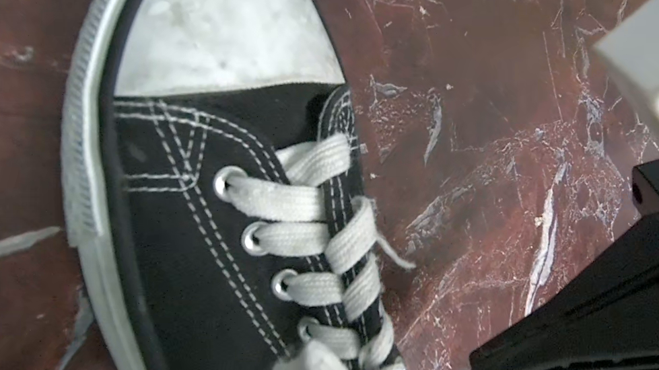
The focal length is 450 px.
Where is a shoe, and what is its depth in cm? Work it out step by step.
Position in the image: (218, 209)
Edge pixels: (101, 330), (373, 226)
Apparent size = sqrt((373 - 101)**2 + (330 - 226)**2) = 291 px
Actual size ~ 7.7 cm
Depth = focal length * actual size / apparent size = 450 * 7.7 / 291 = 11.9 cm
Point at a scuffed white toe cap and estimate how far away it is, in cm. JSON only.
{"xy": [227, 27], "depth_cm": 12.5}
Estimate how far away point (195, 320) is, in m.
0.12
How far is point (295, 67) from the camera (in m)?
0.13
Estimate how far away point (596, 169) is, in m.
0.34
